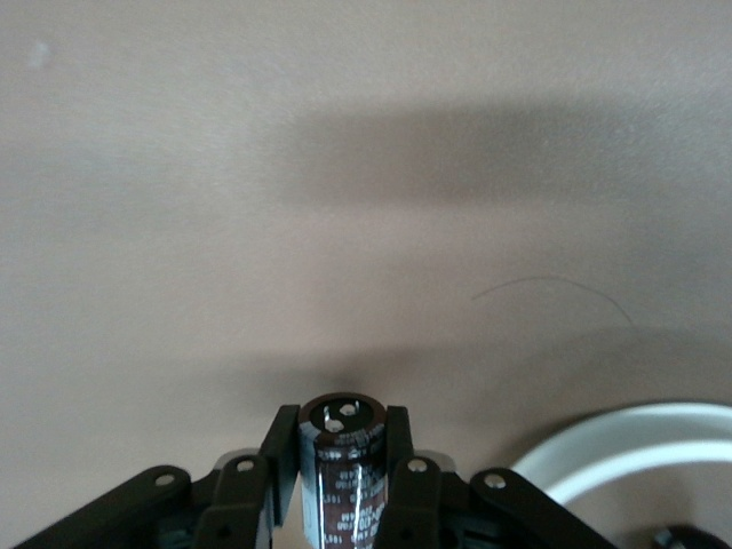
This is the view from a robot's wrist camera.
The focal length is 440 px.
Input: Tell me which of the point at (x=514, y=256) and the point at (x=606, y=492) sits nearer to the lens.
Output: The point at (x=514, y=256).
Input: Where along the depth axis is the point at (x=87, y=97), counting from the camera (cm)? No need to be exact.
Output: Roughly 15 centimetres.
Input: Length of the straight line joining the point at (x=445, y=443) and the point at (x=619, y=92) (cm)? No need to be exact.
Output: Roughly 15 centimetres.
Input: Measure how much further back the point at (x=445, y=443) is relative to the point at (x=127, y=90). Report lengths in cm. No need to be exact.
Output: Roughly 3 centimetres.
Input: Report the depth value at the point at (x=619, y=92). Report lengths in cm. No need to be exact.
Output: Roughly 15 centimetres.
Input: How far is the point at (x=116, y=92) from me, looking through this camera (cm)? No need to be exact.
Output: Roughly 15 centimetres.
Input: Any idea how far the point at (x=514, y=256) is from the point at (x=116, y=92) (cm)? No need to be exact.
Output: Roughly 15 centimetres.
